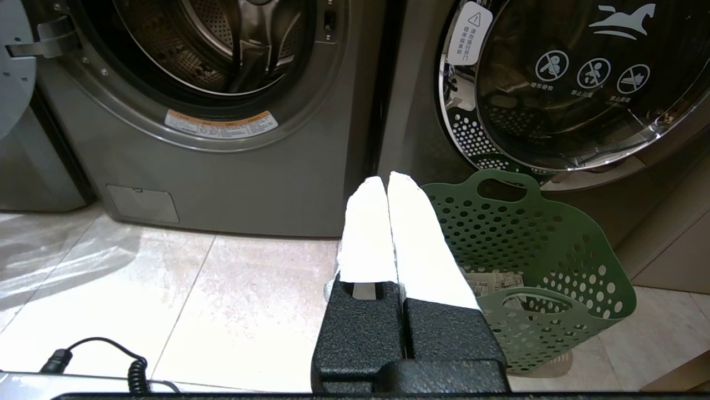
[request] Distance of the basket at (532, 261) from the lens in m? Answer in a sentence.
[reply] That's 0.878 m.
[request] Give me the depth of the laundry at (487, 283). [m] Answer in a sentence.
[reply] The laundry at (487, 283) sits about 0.886 m away.
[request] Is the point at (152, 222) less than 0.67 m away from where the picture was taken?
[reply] No.
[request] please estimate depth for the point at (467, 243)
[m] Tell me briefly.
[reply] 0.866 m from the camera.
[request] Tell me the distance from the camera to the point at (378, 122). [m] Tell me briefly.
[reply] About 0.793 m from the camera.
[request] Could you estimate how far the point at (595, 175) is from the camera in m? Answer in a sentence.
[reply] It's about 0.768 m away.
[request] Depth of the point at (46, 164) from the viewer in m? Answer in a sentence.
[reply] I'd estimate 0.882 m.
